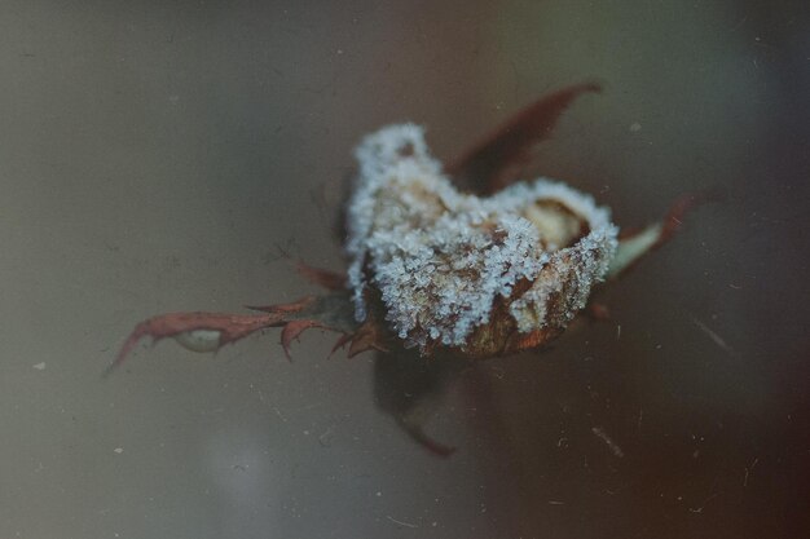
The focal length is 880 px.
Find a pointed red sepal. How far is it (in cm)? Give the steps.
Pixel: (513, 142)
Edge pixels: (463, 181), (594, 83)
Size in pixels = sqrt((594 - 463)**2 + (181 - 83)**2) = 164 px
True size ~ 1.3 cm
Distance from the camera = focal length * true size / size in pixels = 880 * 1.3 / 164 = 7.0 cm
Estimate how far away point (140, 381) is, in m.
0.069
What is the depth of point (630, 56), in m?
0.071
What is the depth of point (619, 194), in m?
0.070
